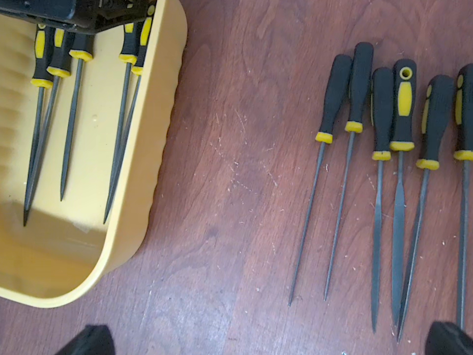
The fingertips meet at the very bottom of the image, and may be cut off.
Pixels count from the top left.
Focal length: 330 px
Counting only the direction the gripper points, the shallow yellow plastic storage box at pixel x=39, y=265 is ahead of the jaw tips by 13 centimeters.
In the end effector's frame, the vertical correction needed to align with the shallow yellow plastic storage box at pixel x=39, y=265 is 9 centimeters down.
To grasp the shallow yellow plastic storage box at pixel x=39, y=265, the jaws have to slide left.
